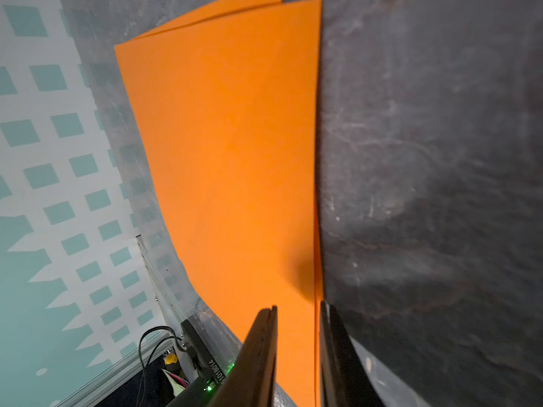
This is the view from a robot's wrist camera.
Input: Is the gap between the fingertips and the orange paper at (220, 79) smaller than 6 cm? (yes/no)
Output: no
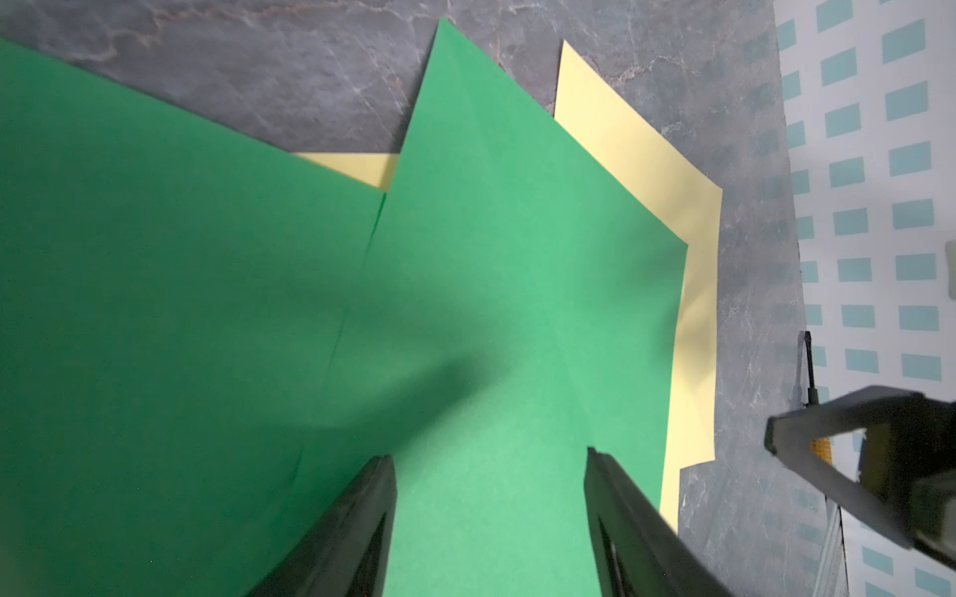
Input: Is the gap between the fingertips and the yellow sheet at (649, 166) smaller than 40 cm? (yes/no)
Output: yes
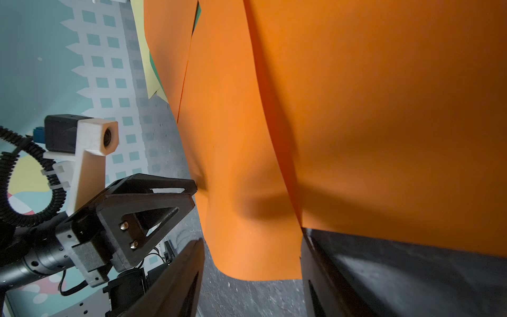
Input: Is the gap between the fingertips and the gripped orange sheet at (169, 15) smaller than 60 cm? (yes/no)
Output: yes
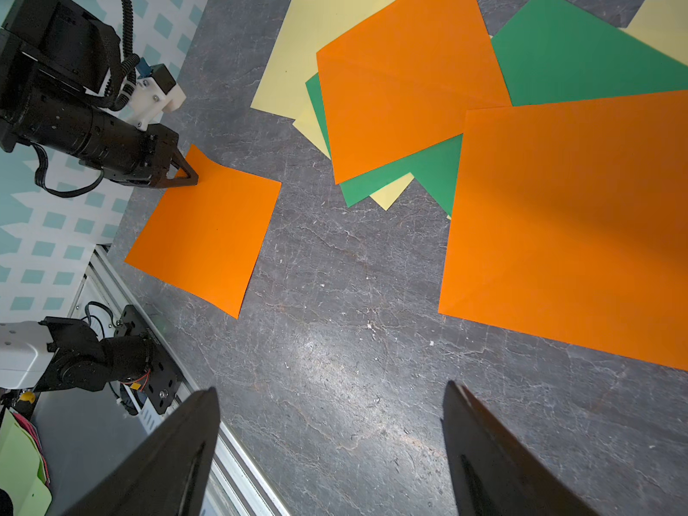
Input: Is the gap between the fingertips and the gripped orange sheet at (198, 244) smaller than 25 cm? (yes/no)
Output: no
